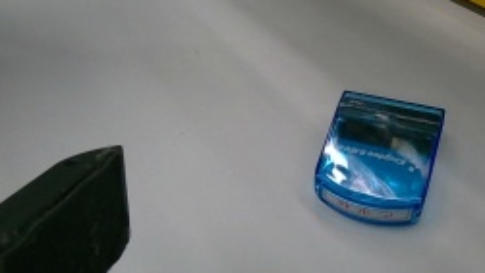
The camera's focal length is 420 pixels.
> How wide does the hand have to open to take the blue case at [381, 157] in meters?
Best guess: 0.047 meters.
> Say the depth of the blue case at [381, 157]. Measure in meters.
I'd estimate 0.180 meters.
